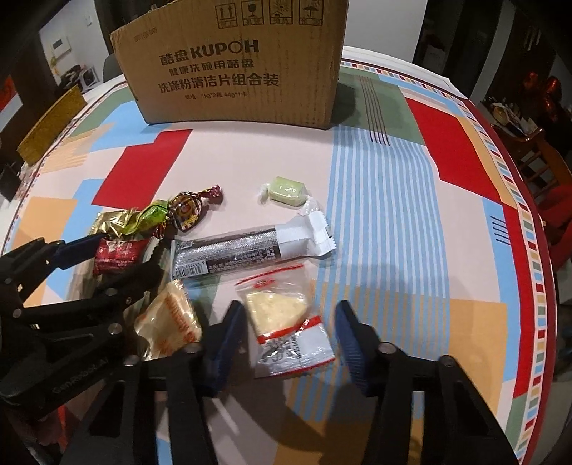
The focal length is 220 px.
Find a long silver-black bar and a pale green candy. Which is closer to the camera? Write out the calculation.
Long silver-black bar: pixel (246, 250), depth: about 12.2 cm
Pale green candy: pixel (286, 188), depth: about 14.9 cm
Depths: 12.2 < 14.9
Closer to the camera: long silver-black bar
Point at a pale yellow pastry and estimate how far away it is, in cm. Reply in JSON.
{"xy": [282, 315], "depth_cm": 11.4}
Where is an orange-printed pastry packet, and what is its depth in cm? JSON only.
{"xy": [171, 318], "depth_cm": 9.5}
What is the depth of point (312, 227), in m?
0.13
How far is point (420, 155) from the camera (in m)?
0.18
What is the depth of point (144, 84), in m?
0.15
